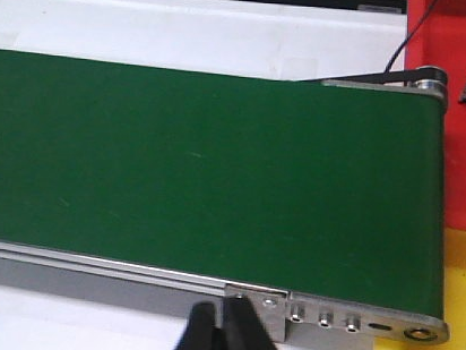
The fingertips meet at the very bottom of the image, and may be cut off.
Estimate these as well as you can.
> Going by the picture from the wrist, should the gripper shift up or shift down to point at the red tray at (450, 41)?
up
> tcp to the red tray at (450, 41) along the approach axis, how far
397 mm
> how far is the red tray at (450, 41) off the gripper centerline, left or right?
193 mm to the right
